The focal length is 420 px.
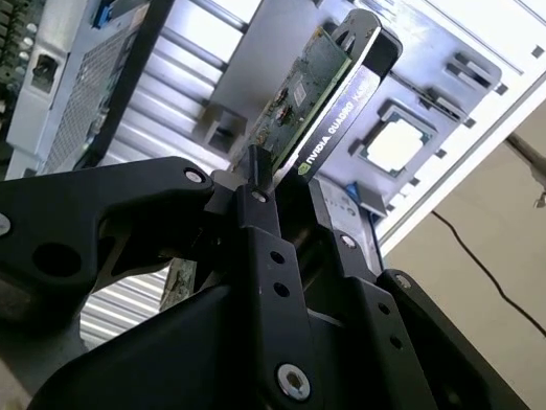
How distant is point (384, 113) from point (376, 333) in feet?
1.09

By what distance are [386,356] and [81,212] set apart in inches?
2.47

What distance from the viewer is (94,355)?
0.06m

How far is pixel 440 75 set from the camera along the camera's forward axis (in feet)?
1.21

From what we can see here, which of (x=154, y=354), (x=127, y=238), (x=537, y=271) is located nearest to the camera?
(x=154, y=354)

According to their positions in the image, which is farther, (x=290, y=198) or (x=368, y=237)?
(x=368, y=237)

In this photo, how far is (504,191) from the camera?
1.41 meters

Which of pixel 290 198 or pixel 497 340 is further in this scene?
pixel 497 340

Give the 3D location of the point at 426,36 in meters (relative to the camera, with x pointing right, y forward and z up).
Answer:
(0.131, 0.351, 0.145)

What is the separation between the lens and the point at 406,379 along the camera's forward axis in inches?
2.95

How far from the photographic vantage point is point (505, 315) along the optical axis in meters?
1.77

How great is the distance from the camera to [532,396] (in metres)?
2.11

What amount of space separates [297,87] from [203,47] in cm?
24.7

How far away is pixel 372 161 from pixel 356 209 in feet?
0.16

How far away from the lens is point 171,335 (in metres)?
0.07

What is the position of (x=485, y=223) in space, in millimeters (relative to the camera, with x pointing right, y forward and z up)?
(758, 1487, -65)

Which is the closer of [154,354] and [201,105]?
[154,354]

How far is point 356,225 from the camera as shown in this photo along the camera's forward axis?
1.265ft

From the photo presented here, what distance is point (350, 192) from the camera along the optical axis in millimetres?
425

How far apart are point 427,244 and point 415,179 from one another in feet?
3.90

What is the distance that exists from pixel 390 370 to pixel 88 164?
370 millimetres

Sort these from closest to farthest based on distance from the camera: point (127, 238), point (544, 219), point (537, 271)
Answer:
point (127, 238)
point (544, 219)
point (537, 271)

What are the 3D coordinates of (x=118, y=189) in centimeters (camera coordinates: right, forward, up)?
(-3.3, 8.7, 0.3)
